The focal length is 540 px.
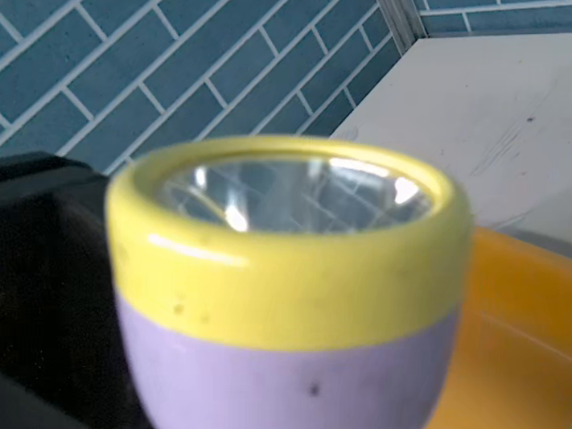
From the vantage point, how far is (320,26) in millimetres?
785

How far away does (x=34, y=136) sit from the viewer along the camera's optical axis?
25.33 inches

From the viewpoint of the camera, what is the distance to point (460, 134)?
57.2cm

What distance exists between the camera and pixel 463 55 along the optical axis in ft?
2.245

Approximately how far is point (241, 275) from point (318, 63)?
0.756 m

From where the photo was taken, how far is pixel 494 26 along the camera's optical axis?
2.361ft

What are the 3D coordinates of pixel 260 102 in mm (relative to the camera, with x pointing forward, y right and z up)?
(761, -26, 127)

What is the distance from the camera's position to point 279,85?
2.529 feet

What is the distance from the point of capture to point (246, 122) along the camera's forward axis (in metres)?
0.756

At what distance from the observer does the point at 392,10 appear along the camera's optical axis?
0.816 metres

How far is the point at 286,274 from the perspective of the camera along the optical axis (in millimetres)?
62

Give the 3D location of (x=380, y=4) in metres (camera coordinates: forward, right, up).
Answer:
(0.818, 0.141, 0.266)

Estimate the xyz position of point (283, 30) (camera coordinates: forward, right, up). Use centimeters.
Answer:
(76.0, 0.5, 20.9)
